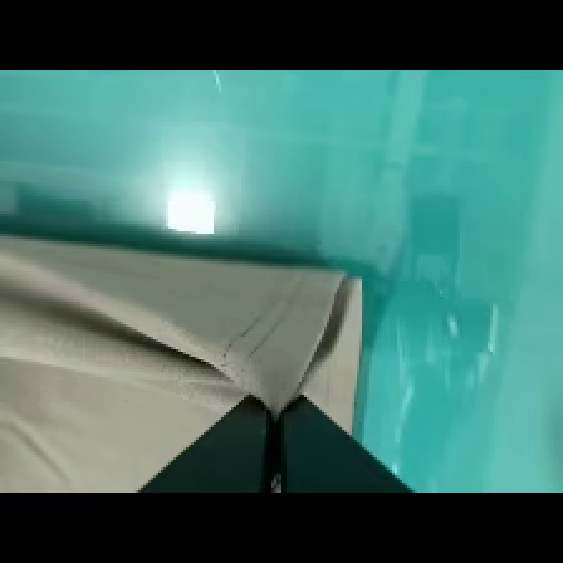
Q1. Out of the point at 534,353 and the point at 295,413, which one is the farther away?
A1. the point at 534,353

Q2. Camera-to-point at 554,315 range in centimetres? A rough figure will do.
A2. 25 cm

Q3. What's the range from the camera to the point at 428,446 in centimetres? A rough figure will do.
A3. 28 cm

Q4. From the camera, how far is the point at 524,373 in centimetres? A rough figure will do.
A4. 26 cm

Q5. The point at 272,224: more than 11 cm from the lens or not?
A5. yes

